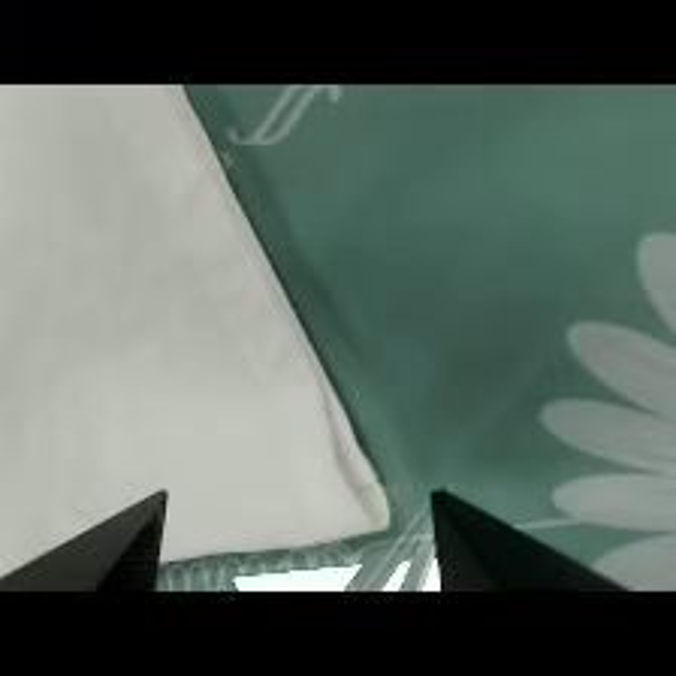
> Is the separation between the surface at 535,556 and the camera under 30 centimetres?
Yep
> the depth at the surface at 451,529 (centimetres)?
It's 18 centimetres away.
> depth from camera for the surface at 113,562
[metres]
About 0.15 metres from the camera.
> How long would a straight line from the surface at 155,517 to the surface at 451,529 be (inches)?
Estimated: 3 inches.
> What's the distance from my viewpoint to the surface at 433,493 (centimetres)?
Around 20 centimetres.
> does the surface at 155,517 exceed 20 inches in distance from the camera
Nope
